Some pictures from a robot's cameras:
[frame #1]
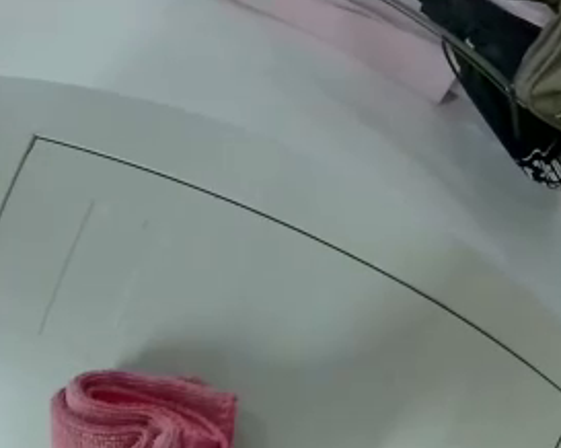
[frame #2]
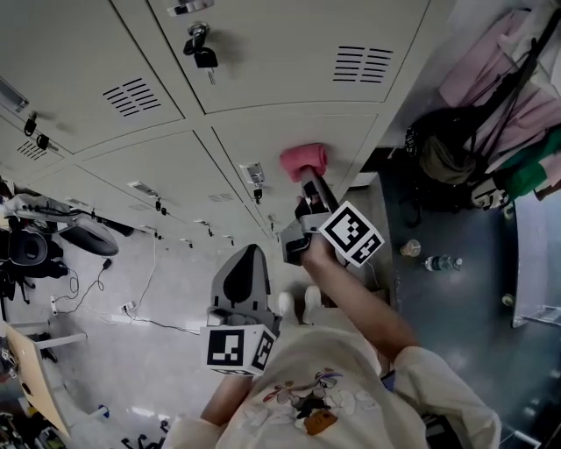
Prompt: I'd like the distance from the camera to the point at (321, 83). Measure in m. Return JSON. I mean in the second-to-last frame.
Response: {"estimate_m": 0.701}

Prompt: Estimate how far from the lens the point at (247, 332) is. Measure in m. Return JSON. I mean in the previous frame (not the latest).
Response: {"estimate_m": 0.116}

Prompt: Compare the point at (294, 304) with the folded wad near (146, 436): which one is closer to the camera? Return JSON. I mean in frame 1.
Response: {"estimate": "folded wad near (146, 436)"}

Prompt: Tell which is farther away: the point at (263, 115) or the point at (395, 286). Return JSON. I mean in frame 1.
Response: {"estimate": "point at (263, 115)"}

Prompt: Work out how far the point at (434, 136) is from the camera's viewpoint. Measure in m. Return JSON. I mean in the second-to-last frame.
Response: {"estimate_m": 0.715}

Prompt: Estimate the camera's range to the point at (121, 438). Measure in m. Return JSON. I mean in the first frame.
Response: {"estimate_m": 0.075}

